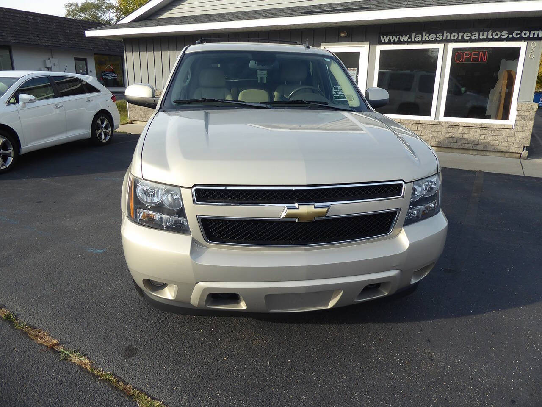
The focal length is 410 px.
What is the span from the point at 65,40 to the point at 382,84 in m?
22.9

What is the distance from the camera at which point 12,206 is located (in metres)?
5.20

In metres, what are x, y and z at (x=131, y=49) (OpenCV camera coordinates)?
(-4.55, -5.00, 13.36)

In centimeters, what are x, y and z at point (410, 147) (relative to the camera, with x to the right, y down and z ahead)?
(85, -34, 251)

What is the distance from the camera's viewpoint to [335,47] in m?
10.4

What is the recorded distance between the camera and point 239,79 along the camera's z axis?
3.61m

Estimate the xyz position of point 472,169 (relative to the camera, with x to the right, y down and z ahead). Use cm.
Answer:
(381, -64, 777)

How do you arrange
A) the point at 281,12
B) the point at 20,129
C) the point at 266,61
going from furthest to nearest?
1. the point at 281,12
2. the point at 20,129
3. the point at 266,61

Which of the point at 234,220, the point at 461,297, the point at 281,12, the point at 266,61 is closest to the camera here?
the point at 234,220

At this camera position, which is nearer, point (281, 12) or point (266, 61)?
point (266, 61)

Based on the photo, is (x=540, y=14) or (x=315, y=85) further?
(x=540, y=14)

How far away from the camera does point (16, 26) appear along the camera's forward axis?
23.0 m

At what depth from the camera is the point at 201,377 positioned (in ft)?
7.47

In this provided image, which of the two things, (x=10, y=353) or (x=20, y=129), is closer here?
(x=10, y=353)

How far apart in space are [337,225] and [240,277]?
0.58 metres

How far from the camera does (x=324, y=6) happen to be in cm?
1057

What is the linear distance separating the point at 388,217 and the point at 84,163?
6.93 meters

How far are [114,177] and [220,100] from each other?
13.3 ft

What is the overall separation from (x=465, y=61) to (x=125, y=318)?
9.20m

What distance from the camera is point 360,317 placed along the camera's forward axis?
9.34ft

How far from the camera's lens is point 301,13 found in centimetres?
998

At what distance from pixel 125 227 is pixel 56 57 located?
2801cm

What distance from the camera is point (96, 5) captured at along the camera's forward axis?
5903 cm
